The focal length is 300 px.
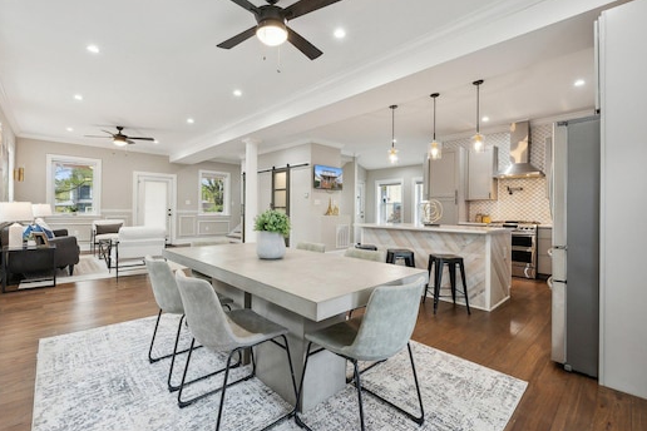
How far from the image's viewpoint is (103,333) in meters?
2.82

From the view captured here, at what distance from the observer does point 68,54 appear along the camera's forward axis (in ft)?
11.1

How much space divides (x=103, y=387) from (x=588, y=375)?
10.8 ft

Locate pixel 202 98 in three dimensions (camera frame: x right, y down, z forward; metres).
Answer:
(-1.87, -1.82, 4.70)

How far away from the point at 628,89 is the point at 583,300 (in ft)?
4.66

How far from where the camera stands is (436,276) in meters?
3.60

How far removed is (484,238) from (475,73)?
1.84 metres

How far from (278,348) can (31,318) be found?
9.80 ft

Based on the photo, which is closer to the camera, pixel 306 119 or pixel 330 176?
pixel 306 119

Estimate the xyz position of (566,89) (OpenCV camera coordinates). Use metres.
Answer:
(3.26, -1.70, 4.03)

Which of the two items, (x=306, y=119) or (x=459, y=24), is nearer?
(x=459, y=24)

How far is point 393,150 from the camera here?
190 inches

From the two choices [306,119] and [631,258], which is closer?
[631,258]

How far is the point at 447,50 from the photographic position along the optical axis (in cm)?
271

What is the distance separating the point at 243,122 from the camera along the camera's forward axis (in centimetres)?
577

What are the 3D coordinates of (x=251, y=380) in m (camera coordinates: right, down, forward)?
(-0.49, 1.12, 2.11)

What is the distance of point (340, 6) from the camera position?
245cm

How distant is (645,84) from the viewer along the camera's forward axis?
1808 mm

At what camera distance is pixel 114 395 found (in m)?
1.93

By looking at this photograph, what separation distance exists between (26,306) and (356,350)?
4170 millimetres

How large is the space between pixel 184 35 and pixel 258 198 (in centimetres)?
579

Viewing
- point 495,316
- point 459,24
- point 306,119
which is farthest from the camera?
point 306,119

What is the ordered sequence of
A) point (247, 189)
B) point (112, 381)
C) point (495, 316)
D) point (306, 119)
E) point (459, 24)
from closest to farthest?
point (112, 381) < point (459, 24) < point (495, 316) < point (306, 119) < point (247, 189)
